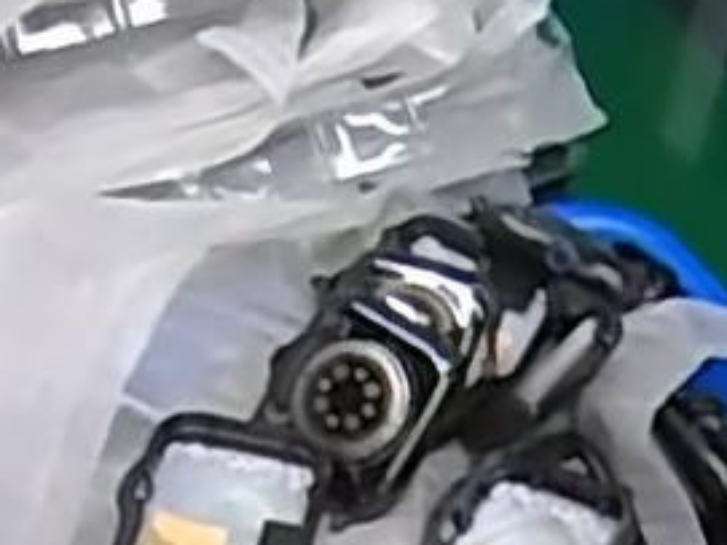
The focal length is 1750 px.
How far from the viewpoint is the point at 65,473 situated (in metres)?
0.33

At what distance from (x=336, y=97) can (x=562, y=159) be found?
75 mm

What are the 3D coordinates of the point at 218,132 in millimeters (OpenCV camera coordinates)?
(-33, -32, 405)

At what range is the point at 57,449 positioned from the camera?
1.091 feet

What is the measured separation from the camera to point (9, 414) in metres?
0.34

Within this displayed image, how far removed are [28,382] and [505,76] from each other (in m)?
0.15

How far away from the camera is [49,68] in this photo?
394 millimetres

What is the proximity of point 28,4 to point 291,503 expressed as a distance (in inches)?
4.64

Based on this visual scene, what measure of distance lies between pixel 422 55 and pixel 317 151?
0.112ft

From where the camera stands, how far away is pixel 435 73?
42.0 cm

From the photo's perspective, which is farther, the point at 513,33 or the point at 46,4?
the point at 513,33

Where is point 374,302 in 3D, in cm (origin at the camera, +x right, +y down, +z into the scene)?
(0.2, 0.6, 38.3)

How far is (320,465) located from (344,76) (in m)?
0.10

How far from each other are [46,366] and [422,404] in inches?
3.10

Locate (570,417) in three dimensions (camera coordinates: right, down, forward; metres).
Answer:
(0.045, 0.031, 0.377)

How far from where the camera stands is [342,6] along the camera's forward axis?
0.42 metres

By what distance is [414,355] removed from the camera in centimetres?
37.1

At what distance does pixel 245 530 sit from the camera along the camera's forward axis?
355mm

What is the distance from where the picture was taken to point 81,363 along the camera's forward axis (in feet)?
1.10
